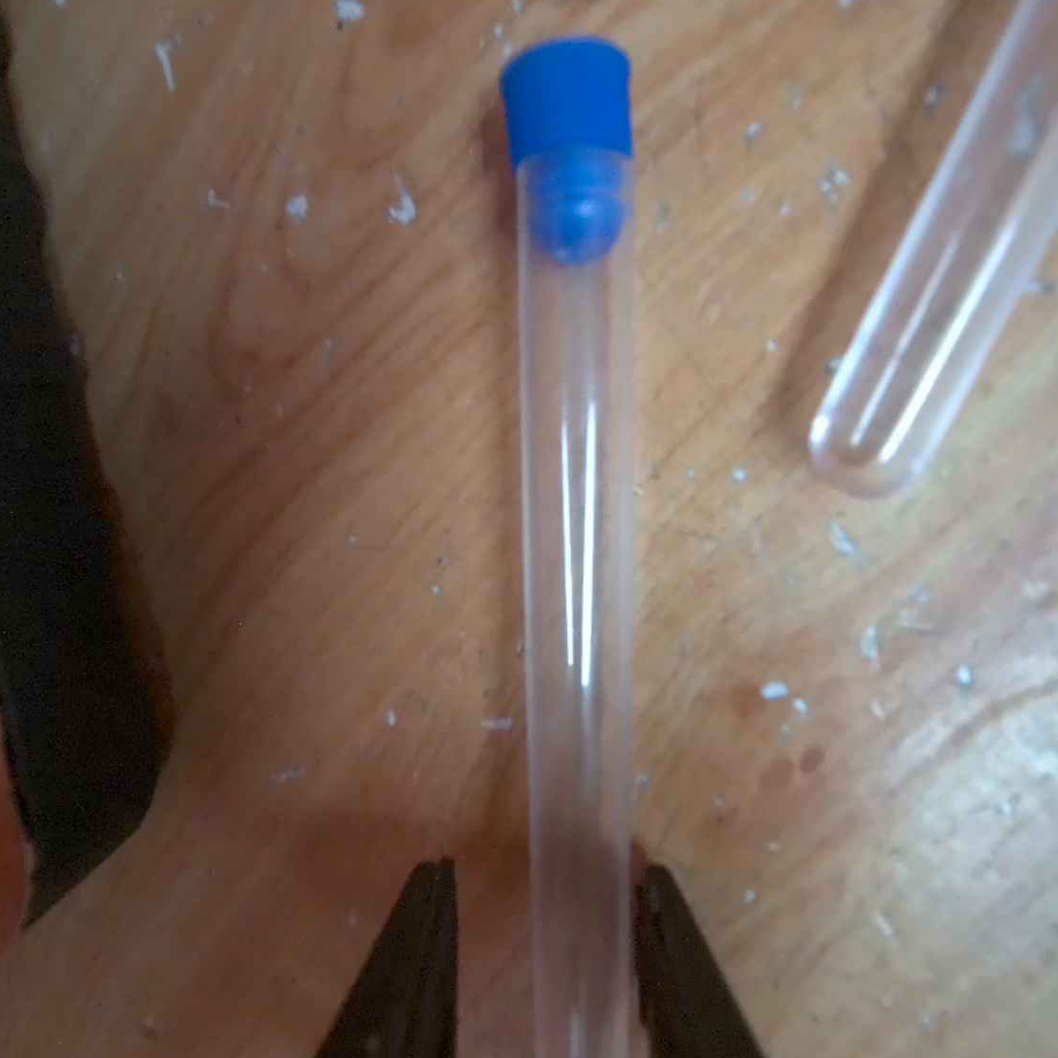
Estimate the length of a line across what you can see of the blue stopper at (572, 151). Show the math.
True size: about 1.5 cm
Opposite edges: (512, 154), (633, 149)
Apparent size = sqrt((633 - 512)^2 + (154 - 149)^2) = 121 px
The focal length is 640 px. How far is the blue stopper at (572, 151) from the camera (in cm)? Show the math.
Depth = focal length * true size / apparent size = 640 * 1.5 / 121 = 7.9 cm
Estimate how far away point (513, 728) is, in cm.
9.9
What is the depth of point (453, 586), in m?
0.099
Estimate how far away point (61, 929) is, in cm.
12.5
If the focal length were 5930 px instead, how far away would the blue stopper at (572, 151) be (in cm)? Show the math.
Depth = focal length * true size / apparent size = 5930 * 1.5 / 121 = 73.5 cm
